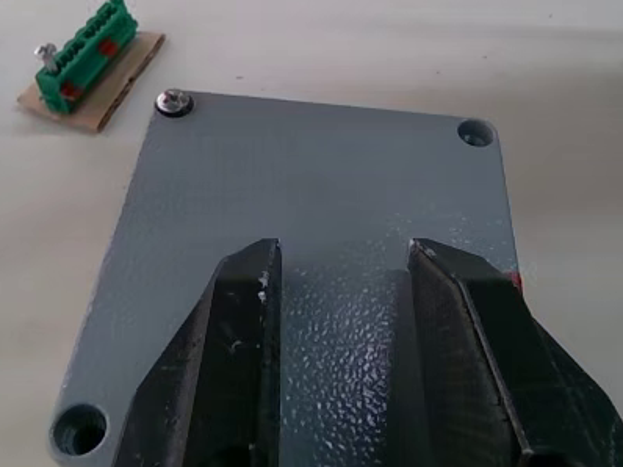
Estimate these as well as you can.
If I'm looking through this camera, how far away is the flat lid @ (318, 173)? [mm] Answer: 119 mm
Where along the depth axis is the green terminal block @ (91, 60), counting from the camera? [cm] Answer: 19.4 cm
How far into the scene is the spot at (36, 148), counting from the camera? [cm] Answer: 18.9 cm
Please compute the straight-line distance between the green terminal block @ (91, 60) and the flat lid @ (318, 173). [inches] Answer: 4.5 in
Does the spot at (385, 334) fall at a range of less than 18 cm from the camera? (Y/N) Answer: Y
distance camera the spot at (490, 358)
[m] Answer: 0.069 m
